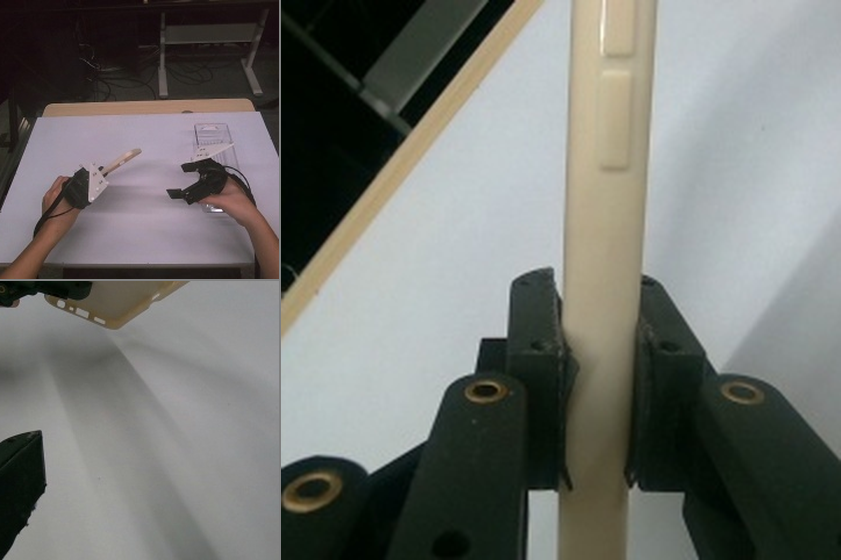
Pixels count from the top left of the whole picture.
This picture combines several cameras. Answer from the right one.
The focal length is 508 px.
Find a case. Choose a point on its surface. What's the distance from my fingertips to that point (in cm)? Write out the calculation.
Where the fingertips would meet: pixel (580, 313), depth ~ 11.4 cm
Case: pixel (608, 176), depth ~ 8.0 cm
Forward = object depth - fingertip depth = 8.0 - 11.4 = -3.4 cm
Right of the fingertips ~ 0.2 cm
Down from the fingertips ~ -2.4 cm
Total distance = sqrt(forward**2 + right**2 + down**2) = sqrt((-3.4)**2 + 0.2**2 + (-2.4)**2) = 4.2 cm
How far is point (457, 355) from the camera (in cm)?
26.7
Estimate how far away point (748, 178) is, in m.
0.215
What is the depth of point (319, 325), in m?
0.368
